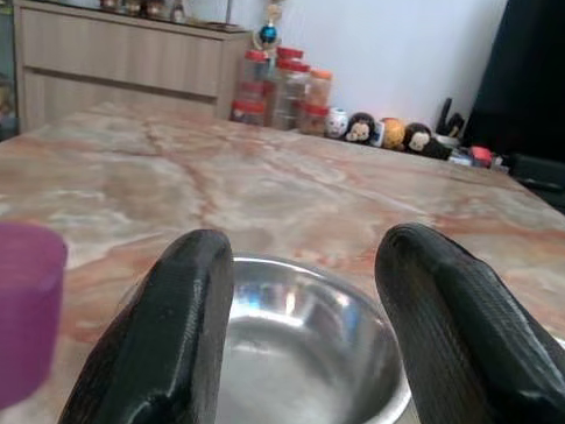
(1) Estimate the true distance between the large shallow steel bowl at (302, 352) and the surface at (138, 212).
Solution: It's about 10 inches.
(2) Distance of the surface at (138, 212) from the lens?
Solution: I'd estimate 19 inches.
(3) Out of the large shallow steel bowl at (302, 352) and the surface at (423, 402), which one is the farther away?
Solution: The large shallow steel bowl at (302, 352) is deeper.
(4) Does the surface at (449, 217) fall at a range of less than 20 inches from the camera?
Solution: Nope.
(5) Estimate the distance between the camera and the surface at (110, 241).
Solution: Maybe 17 inches.
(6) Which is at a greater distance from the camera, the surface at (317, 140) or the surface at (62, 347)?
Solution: The surface at (317, 140), by depth.
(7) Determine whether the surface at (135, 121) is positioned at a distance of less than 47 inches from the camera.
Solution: Yep.
